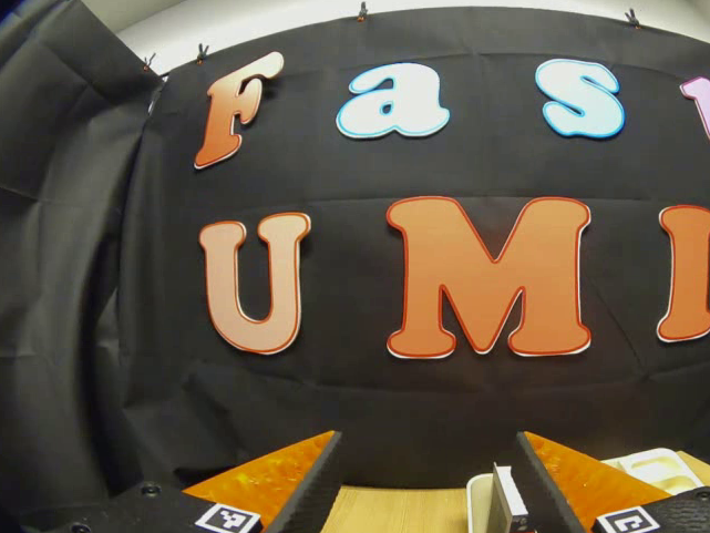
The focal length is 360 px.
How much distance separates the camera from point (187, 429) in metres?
0.776

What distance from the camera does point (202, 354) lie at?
30.15 inches

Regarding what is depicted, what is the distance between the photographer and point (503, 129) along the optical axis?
602mm

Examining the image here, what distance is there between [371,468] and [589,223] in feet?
2.409

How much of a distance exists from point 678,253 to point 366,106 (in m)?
0.712

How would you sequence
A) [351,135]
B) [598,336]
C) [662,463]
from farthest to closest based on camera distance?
[351,135] > [598,336] > [662,463]

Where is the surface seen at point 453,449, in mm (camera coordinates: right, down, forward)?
(186, 430, 620)

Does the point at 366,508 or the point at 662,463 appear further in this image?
the point at 366,508

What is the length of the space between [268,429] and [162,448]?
33.6cm

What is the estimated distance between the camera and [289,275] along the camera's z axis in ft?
2.297

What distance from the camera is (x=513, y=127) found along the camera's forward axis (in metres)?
0.596

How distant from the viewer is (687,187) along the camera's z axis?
44.6 cm

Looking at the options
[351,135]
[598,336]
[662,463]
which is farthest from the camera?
[351,135]

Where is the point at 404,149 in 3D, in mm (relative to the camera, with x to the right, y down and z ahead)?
(90, -261, 654)

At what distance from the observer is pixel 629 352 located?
0.516m

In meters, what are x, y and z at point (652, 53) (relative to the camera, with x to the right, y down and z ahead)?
(0.655, -0.597, 0.456)

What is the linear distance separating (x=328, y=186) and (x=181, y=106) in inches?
21.61

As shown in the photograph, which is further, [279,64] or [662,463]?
[279,64]

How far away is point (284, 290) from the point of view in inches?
27.63

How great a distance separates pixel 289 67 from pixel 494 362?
0.879m

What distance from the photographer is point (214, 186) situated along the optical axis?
758 mm

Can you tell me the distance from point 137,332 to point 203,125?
60.5 centimetres

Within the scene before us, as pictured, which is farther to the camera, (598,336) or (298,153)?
(298,153)
